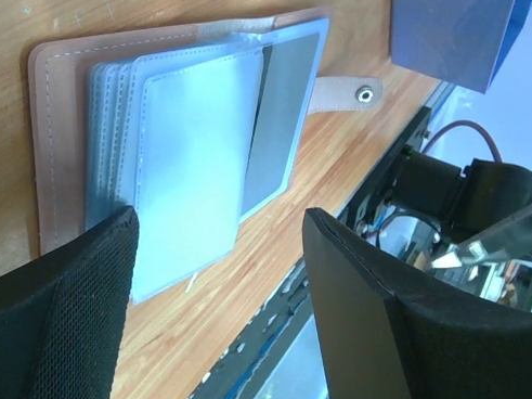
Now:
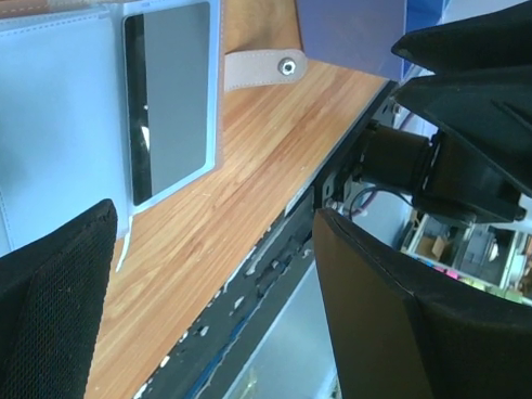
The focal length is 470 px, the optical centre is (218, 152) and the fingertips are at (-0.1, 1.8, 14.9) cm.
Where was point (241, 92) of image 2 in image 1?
[315, 116]
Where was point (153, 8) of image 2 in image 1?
[280, 39]
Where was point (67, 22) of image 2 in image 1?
[228, 58]
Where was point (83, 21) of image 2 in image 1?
[241, 57]
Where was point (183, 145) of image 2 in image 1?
[268, 168]
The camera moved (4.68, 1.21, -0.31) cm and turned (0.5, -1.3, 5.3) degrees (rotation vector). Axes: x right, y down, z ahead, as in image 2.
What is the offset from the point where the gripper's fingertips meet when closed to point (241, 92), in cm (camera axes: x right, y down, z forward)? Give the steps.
In image 1: (315, 116)
Lens distortion: small
Without the rotation = (315, 116) rotated by (-0.5, 1.3, -5.3) degrees = (323, 111)
Disparity in x = 323 - 241 = 82 px
Pixels from centre = 323 - 218 = 105 px
Depth = (focal length * move right - pixels from centre * move ahead) / disparity = (470 * 4.68 - 105 * (-0.31)) / 82 = (2199.6 - (-32.55)) / 82 = 2232.15 / 82 = 27.2 cm
Right of the camera = (x - centre x) * depth / focal length = (241 - 218) * 27.2 / 470 = 1.3 cm
Down from the camera = (y - centre y) * depth / focal length = (92 - 152) * 27.2 / 470 = -3.5 cm
From the fingertips = (right, down, depth) - fingertips = (1.3, -3.5, 27.2) - (-0.1, 1.8, 14.9) = (1.4, -5.3, 12.3) cm
Would the fingertips close on that exact spot? no
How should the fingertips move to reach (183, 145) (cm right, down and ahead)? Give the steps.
In image 1: (268, 168)
Lens distortion: small
Without the rotation = (268, 168) rotated by (-0.5, 1.3, -5.3) degrees = (280, 167)
Disparity in x = 280 - 183 = 97 px
Pixels from centre = 280 - 218 = 62 px
Depth = (focal length * move right - pixels from centre * move ahead) / disparity = (470 * 4.68 - 62 * (-0.31)) / 97 = (2199.6 - (-19.22)) / 97 = 2218.82 / 97 = 22.9 cm
Right of the camera = (x - centre x) * depth / focal length = (183 - 218) * 22.9 / 470 = -1.7 cm
Down from the camera = (y - centre y) * depth / focal length = (145 - 152) * 22.9 / 470 = -0.3 cm
From the fingertips = (right, down, depth) - fingertips = (-1.7, -0.3, 22.9) - (-0.1, 1.8, 14.9) = (-1.6, -2.1, 8.0) cm
Would the fingertips close on that exact spot? no
